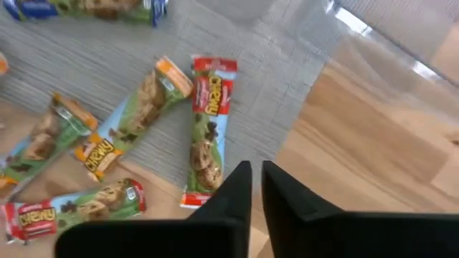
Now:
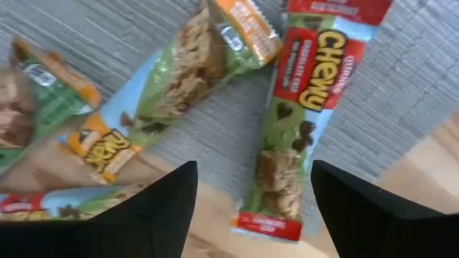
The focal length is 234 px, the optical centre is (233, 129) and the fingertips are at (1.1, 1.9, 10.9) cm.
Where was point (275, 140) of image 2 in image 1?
[197, 135]
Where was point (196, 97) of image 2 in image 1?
[152, 116]
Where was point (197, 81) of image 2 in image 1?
[151, 107]
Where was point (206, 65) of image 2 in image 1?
[155, 98]
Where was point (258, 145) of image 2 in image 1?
[190, 143]
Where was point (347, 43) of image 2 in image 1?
[222, 80]
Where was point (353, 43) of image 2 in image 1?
[225, 80]
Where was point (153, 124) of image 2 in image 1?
[128, 135]
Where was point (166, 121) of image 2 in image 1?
[135, 133]
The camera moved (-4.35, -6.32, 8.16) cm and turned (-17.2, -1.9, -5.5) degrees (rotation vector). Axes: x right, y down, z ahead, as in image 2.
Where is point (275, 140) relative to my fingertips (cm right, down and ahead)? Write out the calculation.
Match in image 1: (197, 135)
Lens distortion: small
Corrected for the turn = (197, 135) rotated by (17.2, 1.9, 5.5) degrees = (207, 60)
Parallax in y = 60 - 140 = -80 px
Pixels from centre = 60 - 129 = -69 px
Depth = (focal length * move down - pixels from centre * move ahead) / parallax = (234 * (-6.32) - (-69) * 8.16) / (-80) = (-1478.88 - (-563.04)) / (-80) = -915.84 / (-80) = 11.4 cm
Right of the camera = (x - centre x) * depth / focal length = (275 - 233) * 11.4 / 234 = 2.0 cm
Down from the camera = (y - centre y) * depth / focal length = (140 - 129) * 11.4 / 234 = 0.5 cm
From the fingertips = (right, down, depth) - fingertips = (2.0, 0.5, 11.4) - (1.1, 1.9, 10.9) = (0.9, -1.4, 0.5) cm
Between the fingers? maybe
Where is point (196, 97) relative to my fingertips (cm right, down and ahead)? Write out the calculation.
Match in image 1: (152, 116)
Lens distortion: small
Corrected for the turn = (152, 116) rotated by (17.2, 1.9, 5.5) degrees = (161, 35)
Parallax in y = 35 - 97 = -62 px
Pixels from centre = 35 - 129 = -94 px
Depth = (focal length * move down - pixels from centre * move ahead) / parallax = (234 * (-6.32) - (-94) * 8.16) / (-62) = (-1478.88 - (-767.04)) / (-62) = -711.84 / (-62) = 11.5 cm
Right of the camera = (x - centre x) * depth / focal length = (196 - 233) * 11.5 / 234 = -1.8 cm
Down from the camera = (y - centre y) * depth / focal length = (97 - 129) * 11.5 / 234 = -1.6 cm
From the fingertips = (right, down, depth) - fingertips = (-1.8, -1.6, 11.5) - (1.1, 1.9, 10.9) = (-2.9, -3.5, 0.6) cm
Between the fingers? no
